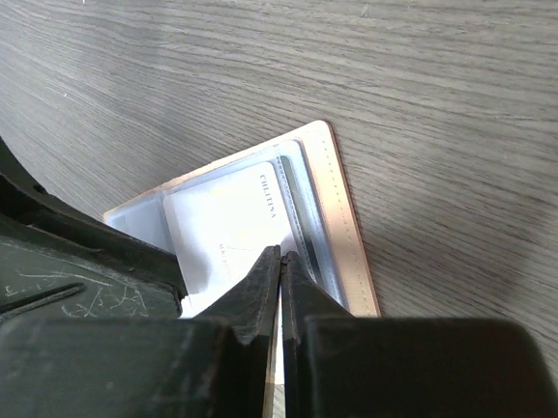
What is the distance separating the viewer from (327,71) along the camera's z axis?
144mm

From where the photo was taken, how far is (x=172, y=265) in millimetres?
166

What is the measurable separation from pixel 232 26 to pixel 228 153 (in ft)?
0.190

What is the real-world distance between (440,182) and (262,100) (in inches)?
3.32

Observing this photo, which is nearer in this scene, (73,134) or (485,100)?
(485,100)

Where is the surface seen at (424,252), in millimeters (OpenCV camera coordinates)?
(49, 15, 127)

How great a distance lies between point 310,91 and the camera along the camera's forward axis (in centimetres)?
15.0

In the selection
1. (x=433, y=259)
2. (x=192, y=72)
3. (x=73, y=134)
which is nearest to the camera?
(x=433, y=259)

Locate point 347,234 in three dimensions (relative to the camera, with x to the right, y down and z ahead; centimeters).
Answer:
(2.6, 1.0, 14.4)

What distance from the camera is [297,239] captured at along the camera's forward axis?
5.96 inches

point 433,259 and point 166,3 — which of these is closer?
point 433,259

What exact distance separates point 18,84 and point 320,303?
15.74 inches

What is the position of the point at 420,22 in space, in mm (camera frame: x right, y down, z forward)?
(45, -60, 120)

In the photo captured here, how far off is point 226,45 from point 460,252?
13.5cm

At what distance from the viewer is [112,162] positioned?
0.260 metres

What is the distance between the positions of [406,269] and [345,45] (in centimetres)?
8.4

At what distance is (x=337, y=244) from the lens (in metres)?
0.147

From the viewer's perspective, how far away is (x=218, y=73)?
18.3cm

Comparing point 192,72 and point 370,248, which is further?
point 192,72

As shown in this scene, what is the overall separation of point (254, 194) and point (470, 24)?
3.84 inches

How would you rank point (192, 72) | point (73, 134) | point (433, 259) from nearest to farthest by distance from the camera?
point (433, 259), point (192, 72), point (73, 134)

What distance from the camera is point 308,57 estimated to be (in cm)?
14.9

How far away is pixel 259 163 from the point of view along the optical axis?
0.161m
